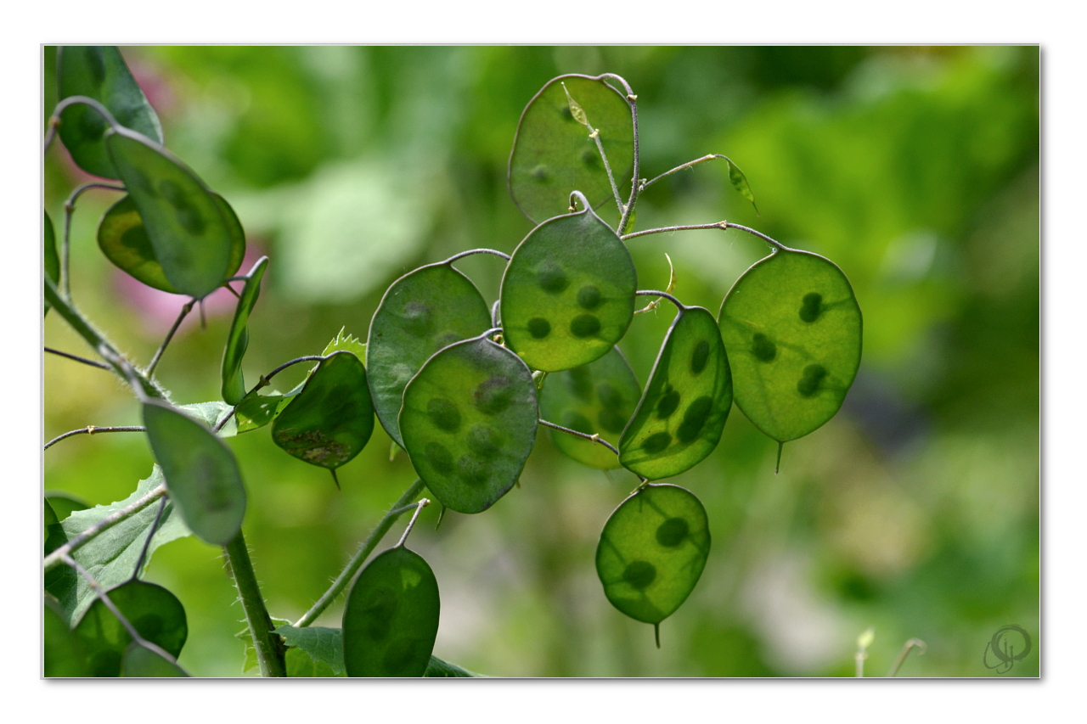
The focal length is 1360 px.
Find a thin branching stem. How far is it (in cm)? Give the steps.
Location: (362, 553)
Edge pixels: (300, 627), (422, 480)
Apparent size = √((422 − 300)² + (627 − 480)²) = 191 px
Physical size ≈ 4.2 cm
Distance from the camera = focal length × physical size / apparent size = 1360 × 4.2 / 191 = 29.9 cm
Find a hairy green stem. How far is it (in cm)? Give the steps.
Location: (255, 608)
Edge pixels: (233, 537), (278, 676)
Apparent size = √((278 − 233)² + (676 − 537)²) = 146 px
Physical size ≈ 3.2 cm
Distance from the camera = focal length × physical size / apparent size = 1360 × 3.2 / 146 = 29.8 cm
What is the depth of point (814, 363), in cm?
30.2
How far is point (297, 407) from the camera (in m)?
0.296
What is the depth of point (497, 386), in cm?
27.0
